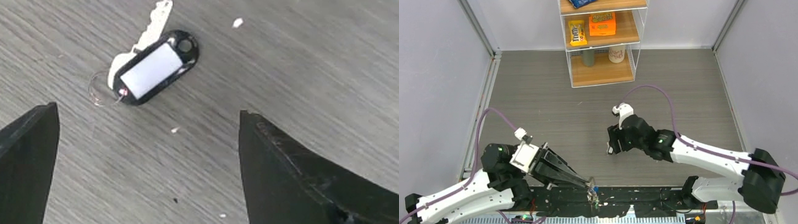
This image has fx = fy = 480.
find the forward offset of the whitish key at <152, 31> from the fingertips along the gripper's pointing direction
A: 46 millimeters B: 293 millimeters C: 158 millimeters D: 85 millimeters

D: 85 millimeters

